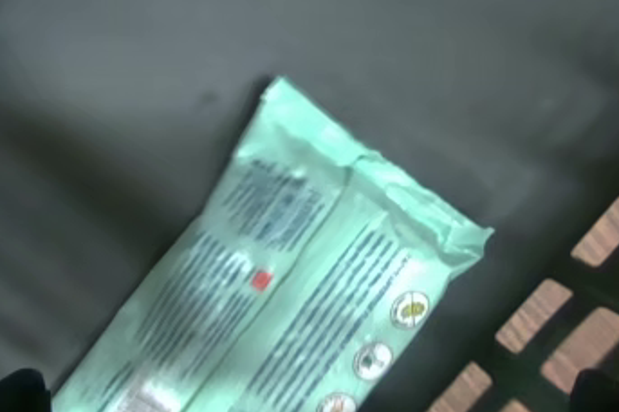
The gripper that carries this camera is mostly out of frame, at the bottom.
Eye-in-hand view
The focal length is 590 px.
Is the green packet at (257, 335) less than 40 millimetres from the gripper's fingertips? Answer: no
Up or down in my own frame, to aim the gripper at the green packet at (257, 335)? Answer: down
